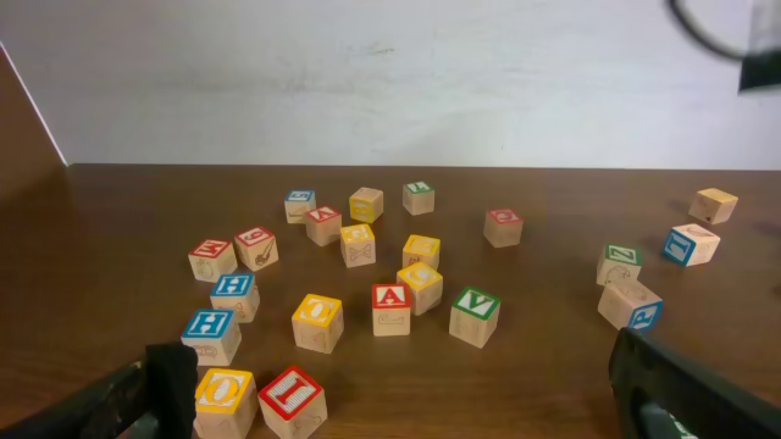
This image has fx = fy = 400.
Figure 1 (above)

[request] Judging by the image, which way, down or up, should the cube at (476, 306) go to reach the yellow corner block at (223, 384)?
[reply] down
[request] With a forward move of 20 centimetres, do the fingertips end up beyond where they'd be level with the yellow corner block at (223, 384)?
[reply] yes
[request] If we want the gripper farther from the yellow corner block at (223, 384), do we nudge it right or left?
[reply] right
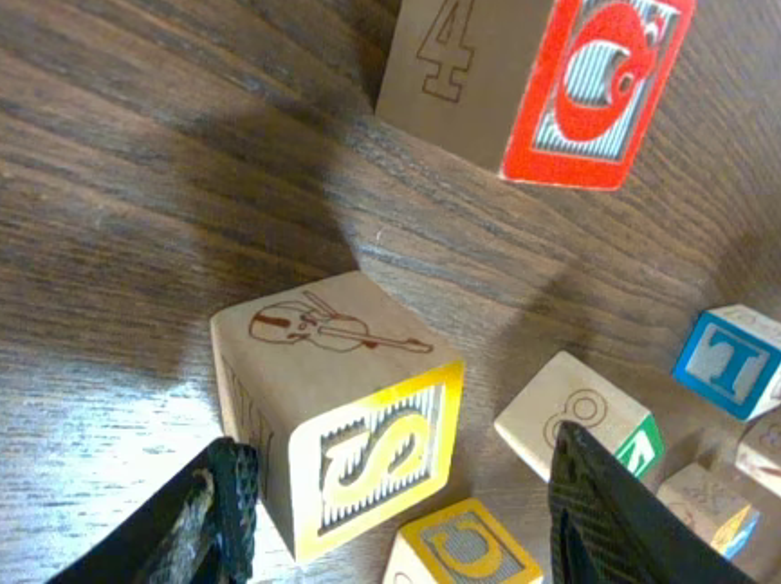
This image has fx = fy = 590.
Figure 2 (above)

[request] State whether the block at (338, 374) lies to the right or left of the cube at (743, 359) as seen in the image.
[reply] left
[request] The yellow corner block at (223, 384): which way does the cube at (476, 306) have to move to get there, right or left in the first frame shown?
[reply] left
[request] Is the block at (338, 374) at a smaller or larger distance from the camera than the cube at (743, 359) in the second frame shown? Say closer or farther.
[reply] closer
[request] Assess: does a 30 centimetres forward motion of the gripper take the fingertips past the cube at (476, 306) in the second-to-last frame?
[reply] yes
